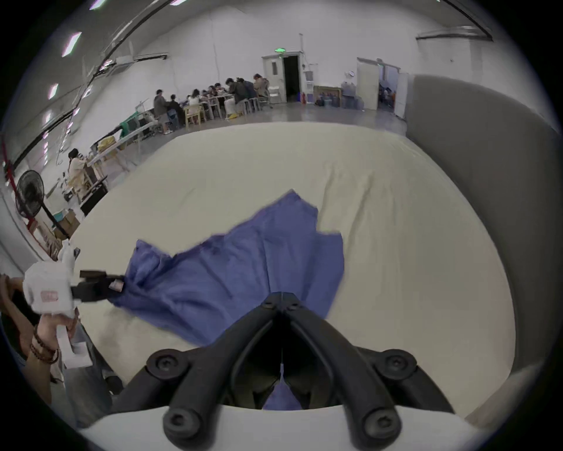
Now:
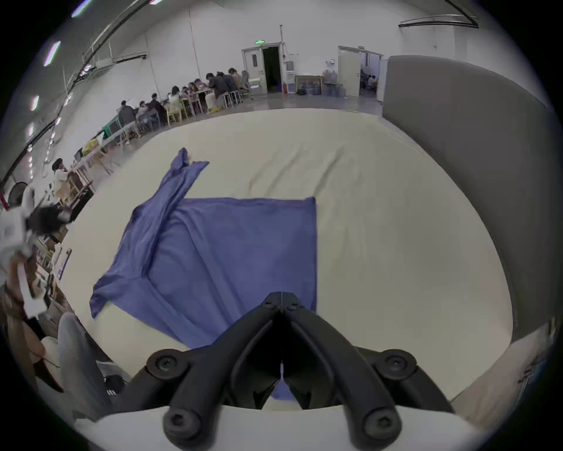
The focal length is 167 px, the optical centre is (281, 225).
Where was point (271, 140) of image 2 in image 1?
[297, 156]
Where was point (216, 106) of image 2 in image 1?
[235, 112]
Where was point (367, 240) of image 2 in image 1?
[397, 278]
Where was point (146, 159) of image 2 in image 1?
[163, 162]
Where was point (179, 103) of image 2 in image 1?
[199, 106]
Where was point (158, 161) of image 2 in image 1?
[176, 166]
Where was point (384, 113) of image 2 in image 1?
[408, 133]
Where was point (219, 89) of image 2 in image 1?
[239, 95]
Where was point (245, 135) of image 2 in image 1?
[270, 148]
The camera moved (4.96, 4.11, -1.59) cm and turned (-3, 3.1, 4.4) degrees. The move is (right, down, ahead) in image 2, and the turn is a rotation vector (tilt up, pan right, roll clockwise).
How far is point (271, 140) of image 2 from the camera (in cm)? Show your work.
Same point in image 1: (297, 156)
Lens distortion: too large to triangulate
Depth by eye ≈ 61.6 cm
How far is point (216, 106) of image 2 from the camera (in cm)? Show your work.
Same point in image 1: (235, 112)
Lens distortion: too large to triangulate
Depth by eye ≈ 365.7 cm
